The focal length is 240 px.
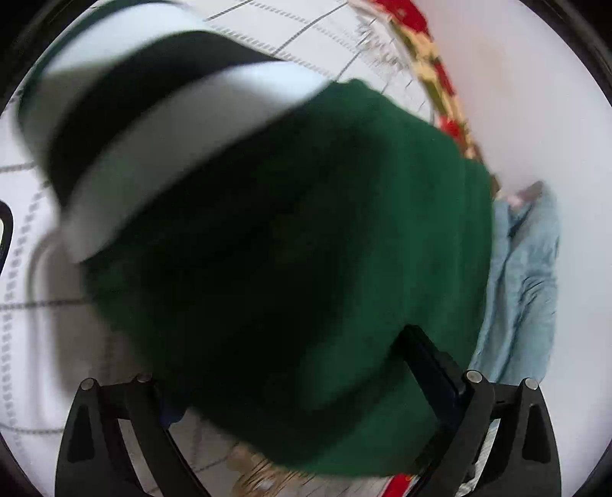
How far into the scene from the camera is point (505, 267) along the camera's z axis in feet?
2.366

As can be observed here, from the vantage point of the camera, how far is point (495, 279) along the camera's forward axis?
732mm
